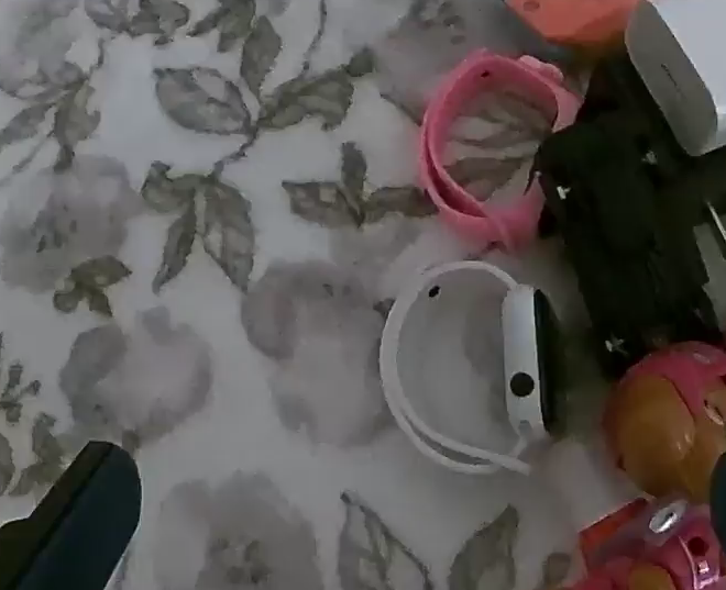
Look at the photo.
How much farther off is the spot at pixel (x=266, y=43) than the white smartwatch located at (x=480, y=370)? Tell me briefly.
2.4 inches more distance.
The pink toy dog located at (x=667, y=535) further away than the black plug adaptor located at (x=634, y=227)? Reply YES or NO.
NO
Where along the depth axis is the spot at pixel (x=449, y=415), counting from the camera? Tell me briefly.
Roughly 7.5 inches from the viewpoint.
